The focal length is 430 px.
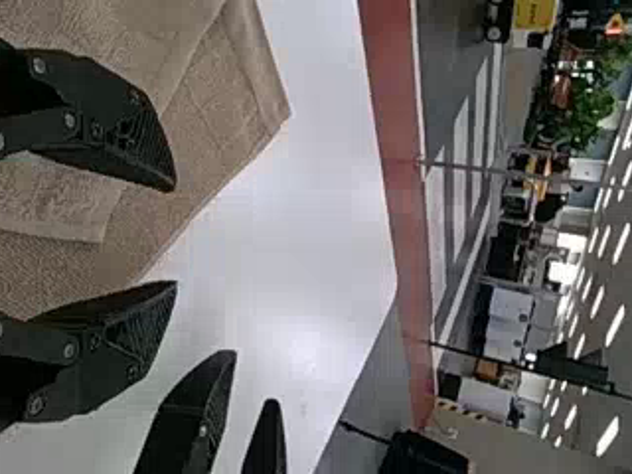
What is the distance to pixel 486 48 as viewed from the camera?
195.73 inches

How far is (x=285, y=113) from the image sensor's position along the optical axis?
1.280ft

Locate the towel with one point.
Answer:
[232,97]

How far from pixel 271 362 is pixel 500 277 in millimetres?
8911

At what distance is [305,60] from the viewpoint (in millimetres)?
423

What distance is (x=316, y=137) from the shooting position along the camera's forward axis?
47.3 centimetres

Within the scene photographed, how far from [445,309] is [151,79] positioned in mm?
6236

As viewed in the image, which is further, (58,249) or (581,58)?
(581,58)

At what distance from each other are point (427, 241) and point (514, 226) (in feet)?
15.475

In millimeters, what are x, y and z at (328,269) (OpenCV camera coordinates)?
(17, 43, 564)

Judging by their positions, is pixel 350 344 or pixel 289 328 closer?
pixel 289 328

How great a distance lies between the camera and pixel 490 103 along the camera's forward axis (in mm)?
5777

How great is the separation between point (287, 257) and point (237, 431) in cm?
19.2

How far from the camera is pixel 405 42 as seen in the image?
2.870m

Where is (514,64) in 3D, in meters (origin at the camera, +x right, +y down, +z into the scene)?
(3.218, -2.803, 6.815)

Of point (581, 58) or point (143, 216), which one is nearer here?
point (143, 216)

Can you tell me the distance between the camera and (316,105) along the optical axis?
1.507 ft

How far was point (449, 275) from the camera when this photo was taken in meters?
5.873
